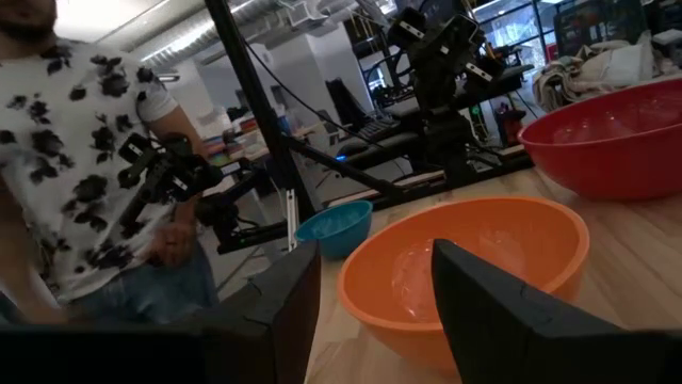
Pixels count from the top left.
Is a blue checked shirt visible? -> no
Can you tell me which is farther away, the spot at <327, 162> or the spot at <384, 130>? -> the spot at <384, 130>
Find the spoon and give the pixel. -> spoon not found
In this picture, how far from the camera is the spot at <5, 83>? A rough figure will do. Say it as you would aloud. -> sixty-three centimetres
